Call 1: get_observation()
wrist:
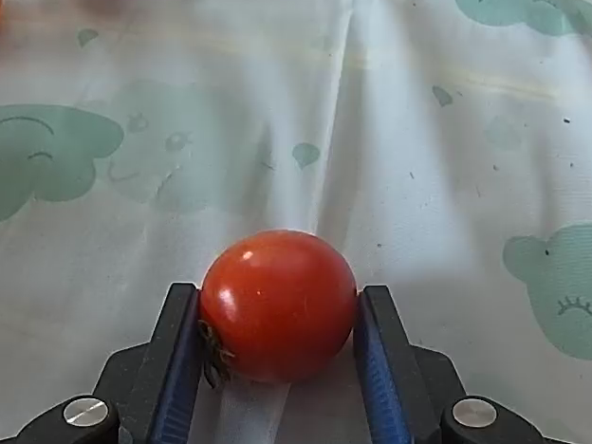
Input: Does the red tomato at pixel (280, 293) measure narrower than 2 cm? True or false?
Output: false
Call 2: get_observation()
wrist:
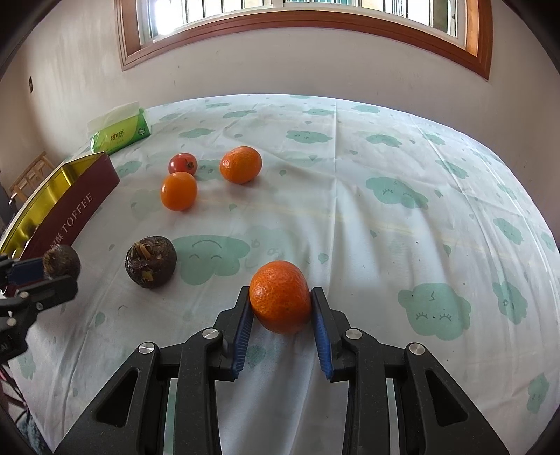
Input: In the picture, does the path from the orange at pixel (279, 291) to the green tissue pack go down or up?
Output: up
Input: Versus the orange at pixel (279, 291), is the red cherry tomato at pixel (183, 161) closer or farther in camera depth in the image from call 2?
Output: farther
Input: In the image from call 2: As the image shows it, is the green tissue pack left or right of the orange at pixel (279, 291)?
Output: left
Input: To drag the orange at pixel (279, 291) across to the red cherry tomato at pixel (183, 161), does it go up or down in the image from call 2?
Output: up
